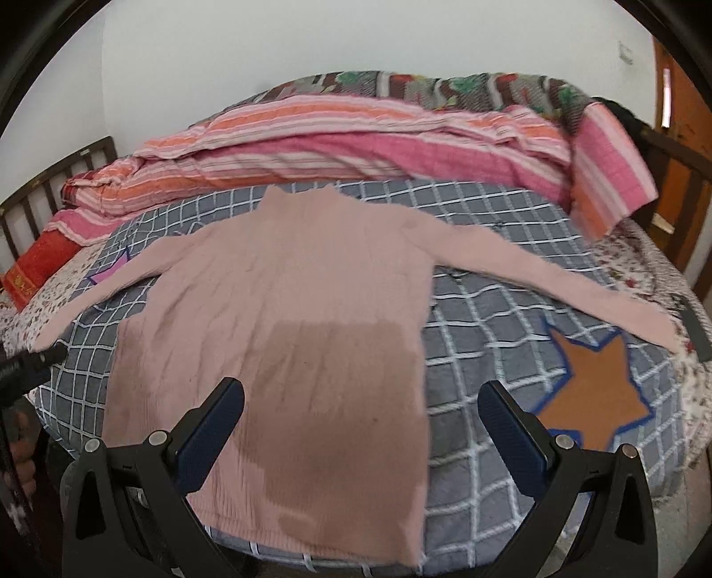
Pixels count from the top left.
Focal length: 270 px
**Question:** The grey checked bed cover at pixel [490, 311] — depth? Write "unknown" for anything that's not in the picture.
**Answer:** 0.239 m

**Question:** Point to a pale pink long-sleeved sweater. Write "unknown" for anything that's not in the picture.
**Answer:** [285, 285]

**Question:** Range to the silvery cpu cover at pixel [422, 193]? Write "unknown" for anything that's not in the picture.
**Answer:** unknown

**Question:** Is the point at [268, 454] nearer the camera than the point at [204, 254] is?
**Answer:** Yes

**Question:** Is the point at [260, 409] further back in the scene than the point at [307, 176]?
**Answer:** No

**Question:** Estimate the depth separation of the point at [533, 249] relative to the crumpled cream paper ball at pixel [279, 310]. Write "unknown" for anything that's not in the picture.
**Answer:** unknown

